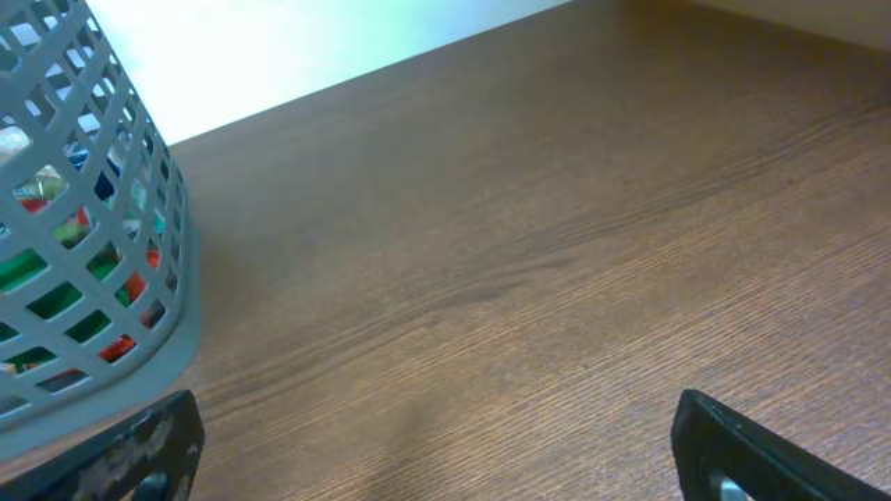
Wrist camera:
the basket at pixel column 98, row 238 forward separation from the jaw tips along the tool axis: 5.2 inches
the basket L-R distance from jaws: left 6.8 inches
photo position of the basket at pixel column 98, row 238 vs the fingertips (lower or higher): higher
